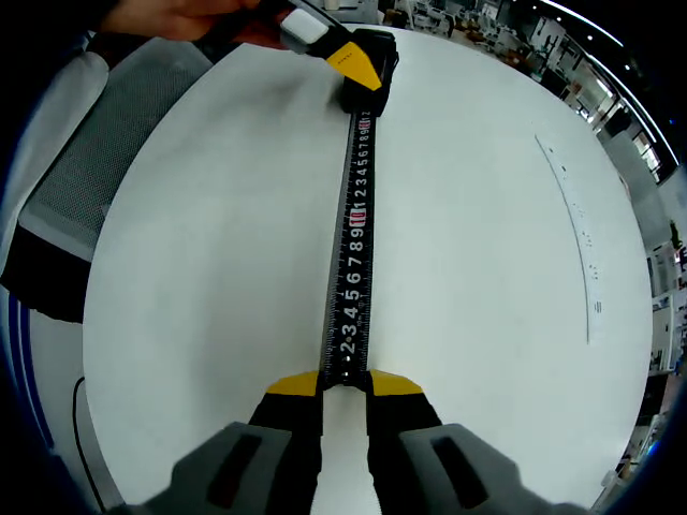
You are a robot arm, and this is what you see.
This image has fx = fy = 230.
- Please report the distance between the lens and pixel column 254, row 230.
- 6.0 inches.
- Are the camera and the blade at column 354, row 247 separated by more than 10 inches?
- No.
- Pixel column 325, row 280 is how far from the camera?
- 5.7 inches.
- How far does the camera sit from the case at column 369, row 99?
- 6.6 inches.
